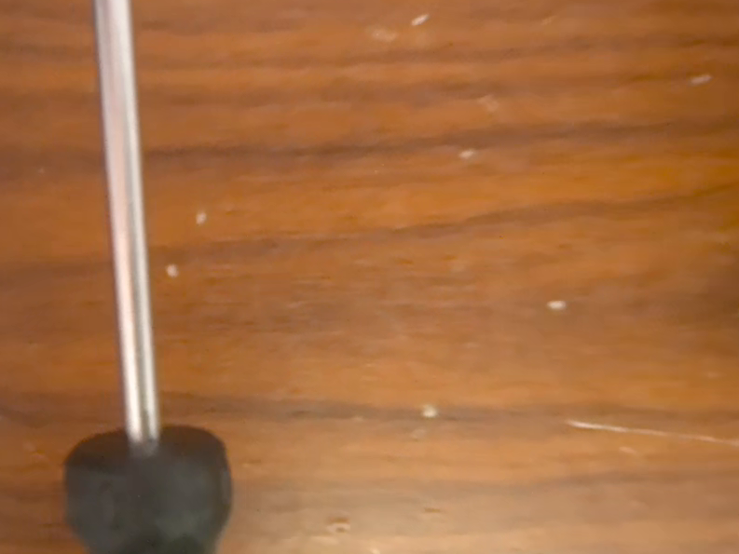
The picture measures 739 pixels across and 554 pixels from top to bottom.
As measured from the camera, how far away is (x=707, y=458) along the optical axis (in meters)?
0.15

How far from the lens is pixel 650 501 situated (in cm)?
14.6

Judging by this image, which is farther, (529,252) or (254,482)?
(529,252)

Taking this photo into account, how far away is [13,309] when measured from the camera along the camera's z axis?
9.7 cm

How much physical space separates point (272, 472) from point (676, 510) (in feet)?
0.28

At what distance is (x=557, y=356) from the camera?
138 mm

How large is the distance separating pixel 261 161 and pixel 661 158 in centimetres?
7.7

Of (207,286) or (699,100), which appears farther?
(699,100)

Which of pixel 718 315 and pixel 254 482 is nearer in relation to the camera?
pixel 254 482

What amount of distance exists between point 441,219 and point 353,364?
0.098ft

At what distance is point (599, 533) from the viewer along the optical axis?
5.61 inches

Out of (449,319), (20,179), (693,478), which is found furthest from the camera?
(693,478)

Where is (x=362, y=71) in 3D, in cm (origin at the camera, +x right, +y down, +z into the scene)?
(-0.3, -3.3, 12.2)

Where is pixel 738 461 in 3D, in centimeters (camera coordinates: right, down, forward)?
(7.1, 3.7, 15.3)

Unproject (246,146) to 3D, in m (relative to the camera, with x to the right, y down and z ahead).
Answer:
(-0.022, -0.021, 0.114)

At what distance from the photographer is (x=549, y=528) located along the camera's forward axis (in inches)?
5.44

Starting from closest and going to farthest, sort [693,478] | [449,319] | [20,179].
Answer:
[20,179]
[449,319]
[693,478]

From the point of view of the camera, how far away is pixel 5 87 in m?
0.10

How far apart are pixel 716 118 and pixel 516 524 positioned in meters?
0.08

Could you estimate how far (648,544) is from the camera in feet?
0.48

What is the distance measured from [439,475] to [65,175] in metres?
0.09

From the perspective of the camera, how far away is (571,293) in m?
0.14

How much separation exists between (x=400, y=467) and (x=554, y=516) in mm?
34
